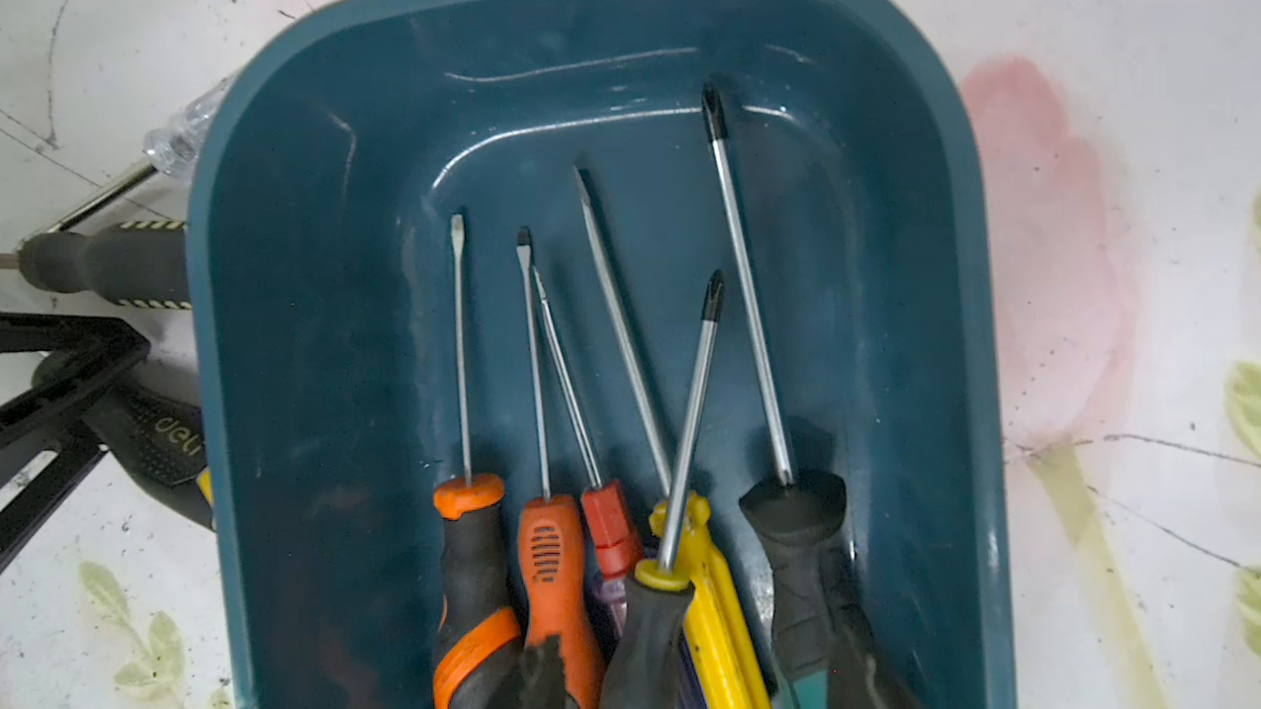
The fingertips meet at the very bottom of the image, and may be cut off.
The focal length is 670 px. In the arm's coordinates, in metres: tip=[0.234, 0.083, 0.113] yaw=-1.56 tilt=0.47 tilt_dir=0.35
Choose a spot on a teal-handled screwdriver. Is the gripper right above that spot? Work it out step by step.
Teal-handled screwdriver: pixel (794, 503)
Where the gripper would land: (745, 501)
Error right in the image ~ 0.013 m
Error up in the image ~ 0.001 m
Image right, in the arm's axes = (cos(yaw), sin(yaw)) = (cos(-1.56), sin(-1.56)) = (0.011, -1.000)
Image up, in the arm's axes = (-sin(yaw), cos(yaw)) = (1.000, 0.011)
Move = error right * image right + error up * image up = 0.013 * (0.011, -1.000) + 0.001 * (1.000, 0.011) = (0.001, -0.013) m
Goal = tip + move = (0.234, 0.083) + (0.001, -0.013) = (0.235, 0.070) m
Length of the move = sqrt(0.001**2 + (-0.013)**2) = 0.013 m
Lined up (within 0.02 m)? 0.013 < 0.02, so yes
